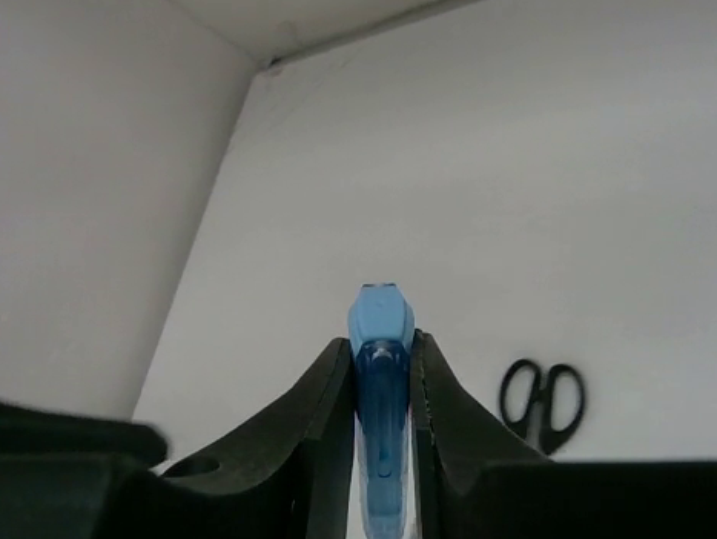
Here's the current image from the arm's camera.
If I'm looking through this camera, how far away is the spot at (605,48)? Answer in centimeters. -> 47.0 centimeters
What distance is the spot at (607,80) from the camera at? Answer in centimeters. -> 45.9 centimeters
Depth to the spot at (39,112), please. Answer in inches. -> 28.8 inches
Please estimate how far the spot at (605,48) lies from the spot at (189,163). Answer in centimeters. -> 58.0 centimeters
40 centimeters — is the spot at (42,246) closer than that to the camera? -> No
